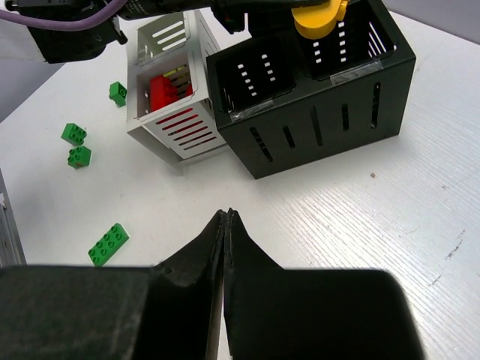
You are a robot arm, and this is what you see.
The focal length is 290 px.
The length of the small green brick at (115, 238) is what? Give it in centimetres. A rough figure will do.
7 centimetres.
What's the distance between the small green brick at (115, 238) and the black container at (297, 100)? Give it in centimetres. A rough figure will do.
33 centimetres.
